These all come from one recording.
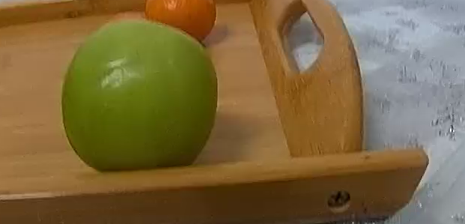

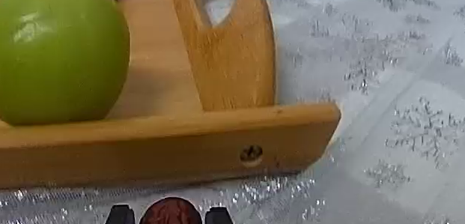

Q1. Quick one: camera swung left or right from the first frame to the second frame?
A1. right

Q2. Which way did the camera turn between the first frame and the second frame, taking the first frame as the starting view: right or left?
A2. right

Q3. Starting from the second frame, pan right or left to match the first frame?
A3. left

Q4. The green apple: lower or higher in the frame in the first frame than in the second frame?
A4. lower

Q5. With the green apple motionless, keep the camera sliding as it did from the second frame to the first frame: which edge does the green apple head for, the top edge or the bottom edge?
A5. the bottom edge

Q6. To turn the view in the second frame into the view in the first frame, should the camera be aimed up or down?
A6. up

